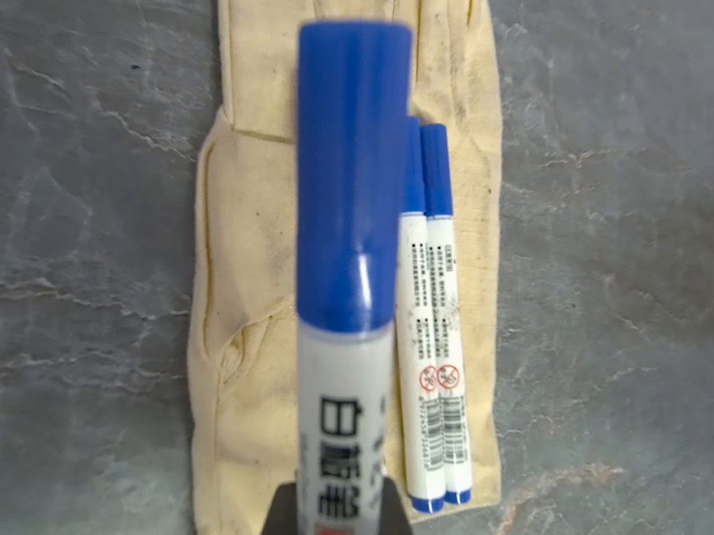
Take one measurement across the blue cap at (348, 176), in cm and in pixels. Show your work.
Real span ≈ 1.2 cm
Endpoints: (297, 175), (403, 178)
Span in the image = √((403 − 297)² + (178 − 175)²) = 106 px
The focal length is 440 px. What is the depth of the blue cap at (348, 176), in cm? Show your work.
Depth = focal length × real span / span in the image = 440 × 1.2 / 106 = 5.0 cm
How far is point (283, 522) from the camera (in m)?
0.07
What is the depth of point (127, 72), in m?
0.14
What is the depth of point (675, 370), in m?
0.29
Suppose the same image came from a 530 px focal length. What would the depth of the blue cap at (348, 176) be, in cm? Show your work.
Depth = focal length × real span / span in the image = 530 × 1.2 / 106 = 6.0 cm
